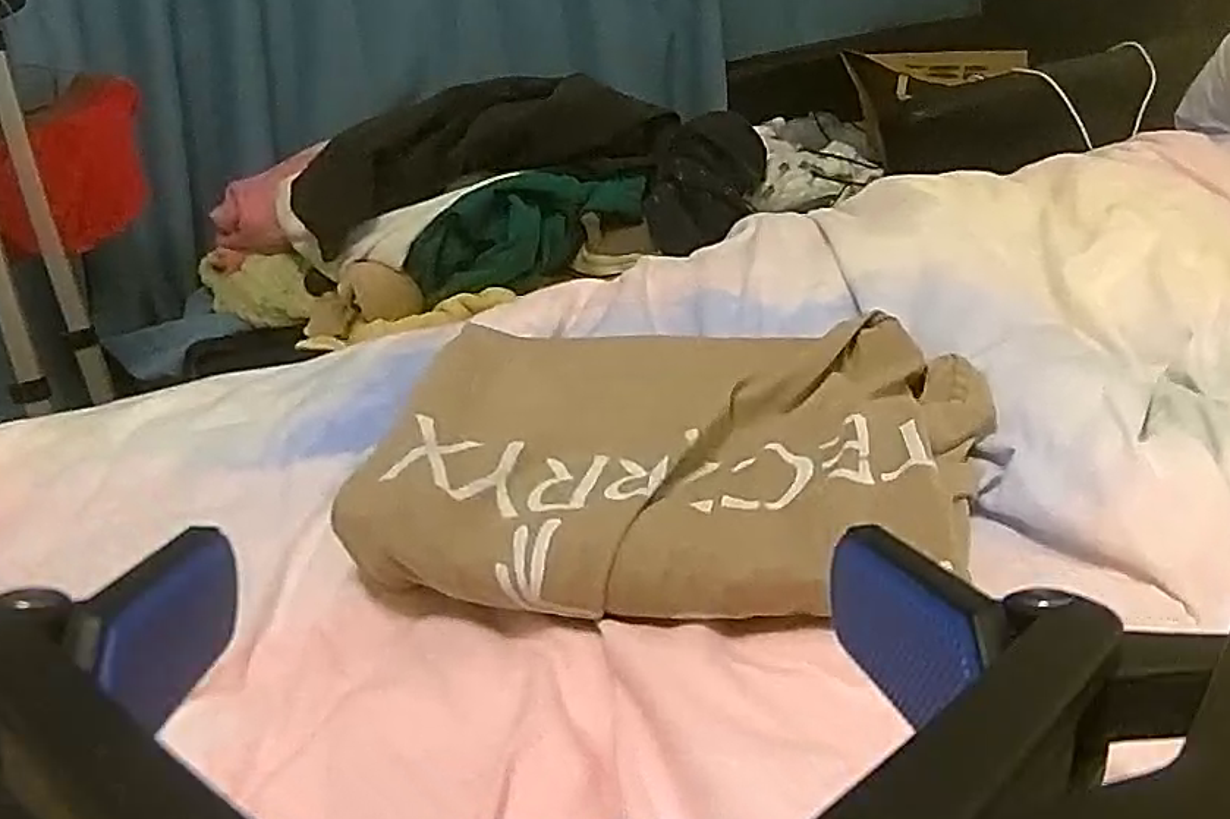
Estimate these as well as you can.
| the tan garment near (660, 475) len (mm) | 258 |
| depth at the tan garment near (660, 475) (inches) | 16.3 |
